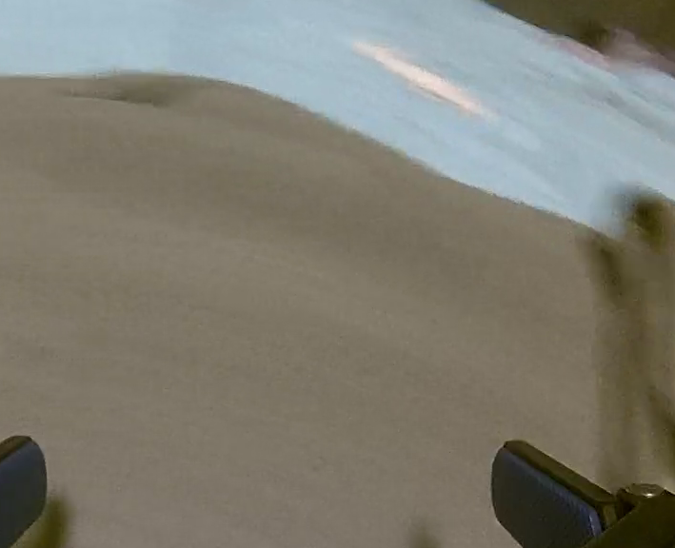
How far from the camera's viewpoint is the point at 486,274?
0.274m

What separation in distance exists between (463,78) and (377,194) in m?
0.190

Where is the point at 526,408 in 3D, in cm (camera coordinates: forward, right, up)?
(24.2, 6.7, -4.7)

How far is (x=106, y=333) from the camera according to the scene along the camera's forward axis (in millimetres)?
212

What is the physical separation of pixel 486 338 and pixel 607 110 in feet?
0.979

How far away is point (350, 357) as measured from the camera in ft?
0.809

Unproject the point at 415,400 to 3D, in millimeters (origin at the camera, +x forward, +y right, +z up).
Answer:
(243, 27, -43)

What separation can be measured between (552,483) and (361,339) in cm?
14.3

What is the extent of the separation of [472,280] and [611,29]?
122.7cm

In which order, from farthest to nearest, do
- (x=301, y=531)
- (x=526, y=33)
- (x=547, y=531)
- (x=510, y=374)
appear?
(x=526, y=33)
(x=510, y=374)
(x=301, y=531)
(x=547, y=531)

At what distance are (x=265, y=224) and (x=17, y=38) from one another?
0.183 meters

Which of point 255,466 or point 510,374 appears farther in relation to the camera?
point 510,374

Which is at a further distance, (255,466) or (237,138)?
(237,138)

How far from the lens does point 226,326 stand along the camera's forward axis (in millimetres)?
233

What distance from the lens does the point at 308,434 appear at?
0.222 m

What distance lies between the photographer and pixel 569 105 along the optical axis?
1.522ft

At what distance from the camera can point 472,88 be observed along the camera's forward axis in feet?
1.407

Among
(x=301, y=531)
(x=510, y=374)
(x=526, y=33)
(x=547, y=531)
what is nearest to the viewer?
(x=547, y=531)

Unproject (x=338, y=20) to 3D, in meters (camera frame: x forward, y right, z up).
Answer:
(0.440, 0.003, 0.163)

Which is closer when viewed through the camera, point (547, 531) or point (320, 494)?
point (547, 531)

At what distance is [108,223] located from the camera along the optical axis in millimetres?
235

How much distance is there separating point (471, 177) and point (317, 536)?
215 millimetres

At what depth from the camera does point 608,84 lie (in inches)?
20.58
